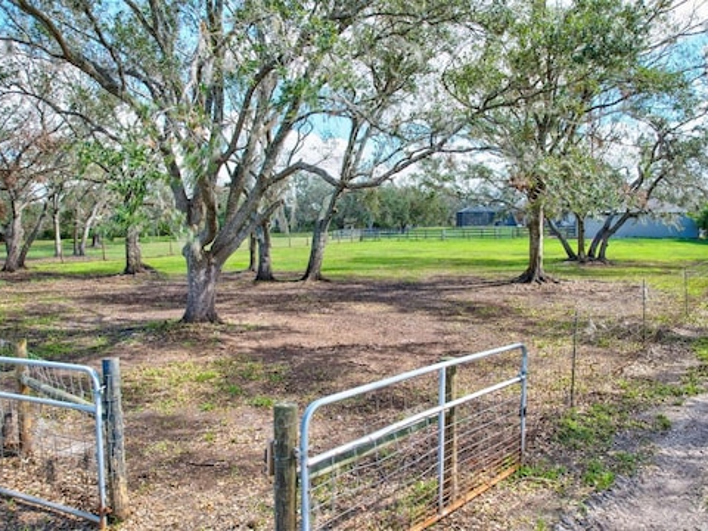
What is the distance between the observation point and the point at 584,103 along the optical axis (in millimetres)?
15301

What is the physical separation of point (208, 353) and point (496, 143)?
19.6ft

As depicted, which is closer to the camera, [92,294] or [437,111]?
[437,111]

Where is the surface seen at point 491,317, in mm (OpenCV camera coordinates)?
(2981, 1131, 12673)

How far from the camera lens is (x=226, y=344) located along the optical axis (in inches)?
397

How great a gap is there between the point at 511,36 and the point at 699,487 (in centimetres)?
891

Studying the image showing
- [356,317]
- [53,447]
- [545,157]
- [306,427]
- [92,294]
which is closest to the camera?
[306,427]

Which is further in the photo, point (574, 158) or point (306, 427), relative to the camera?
point (574, 158)

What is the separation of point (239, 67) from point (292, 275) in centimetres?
1555

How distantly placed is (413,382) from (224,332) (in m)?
4.80

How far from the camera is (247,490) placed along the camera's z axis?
449 centimetres

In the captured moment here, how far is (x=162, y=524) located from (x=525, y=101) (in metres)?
9.62

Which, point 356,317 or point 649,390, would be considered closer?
point 649,390

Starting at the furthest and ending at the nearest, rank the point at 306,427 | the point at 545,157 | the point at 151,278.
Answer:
the point at 151,278 > the point at 545,157 > the point at 306,427

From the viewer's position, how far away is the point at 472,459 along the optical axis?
4.81 meters

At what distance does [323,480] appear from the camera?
4.56 m

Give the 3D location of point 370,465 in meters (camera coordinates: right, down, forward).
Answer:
(0.13, 1.48, 4.39)

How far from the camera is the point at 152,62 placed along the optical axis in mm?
9727

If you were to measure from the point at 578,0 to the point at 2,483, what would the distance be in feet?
41.3

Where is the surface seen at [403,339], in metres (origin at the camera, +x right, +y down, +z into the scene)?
(0.87, 1.30, 10.33)

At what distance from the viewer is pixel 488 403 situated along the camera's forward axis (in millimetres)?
6380

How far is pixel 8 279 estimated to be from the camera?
73.8 ft

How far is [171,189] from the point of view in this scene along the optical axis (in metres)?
10.8
